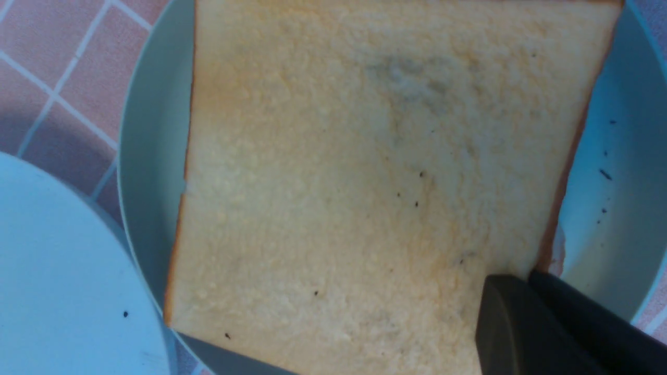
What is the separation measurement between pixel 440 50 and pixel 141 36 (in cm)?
14.2

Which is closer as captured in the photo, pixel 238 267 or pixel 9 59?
pixel 238 267

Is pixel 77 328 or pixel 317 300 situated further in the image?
pixel 77 328

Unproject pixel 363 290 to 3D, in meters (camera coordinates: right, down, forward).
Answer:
(0.007, 0.026, 0.125)

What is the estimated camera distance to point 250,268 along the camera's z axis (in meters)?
0.13

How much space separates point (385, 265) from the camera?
0.402 feet

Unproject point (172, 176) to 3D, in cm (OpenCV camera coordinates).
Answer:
(-6.6, -0.7, 19.0)

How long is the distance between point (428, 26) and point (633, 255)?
11.3cm

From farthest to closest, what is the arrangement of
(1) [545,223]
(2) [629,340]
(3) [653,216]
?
1. (3) [653,216]
2. (1) [545,223]
3. (2) [629,340]

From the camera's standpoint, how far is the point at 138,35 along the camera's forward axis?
0.20 m

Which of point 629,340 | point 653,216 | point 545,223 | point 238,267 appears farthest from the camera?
point 653,216

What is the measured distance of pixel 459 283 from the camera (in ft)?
0.38

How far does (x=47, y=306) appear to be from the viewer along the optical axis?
20.9cm

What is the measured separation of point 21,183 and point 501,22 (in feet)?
0.64

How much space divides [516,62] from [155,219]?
0.461ft

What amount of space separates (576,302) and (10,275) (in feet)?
0.76

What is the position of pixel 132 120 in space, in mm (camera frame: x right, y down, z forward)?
(-75, -27, 174)

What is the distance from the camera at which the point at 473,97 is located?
0.11 meters

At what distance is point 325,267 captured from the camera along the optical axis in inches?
5.01

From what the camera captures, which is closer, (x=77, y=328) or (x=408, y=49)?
(x=408, y=49)

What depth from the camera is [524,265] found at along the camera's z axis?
112mm

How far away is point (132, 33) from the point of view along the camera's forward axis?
201mm

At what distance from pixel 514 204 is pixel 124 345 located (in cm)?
16.9
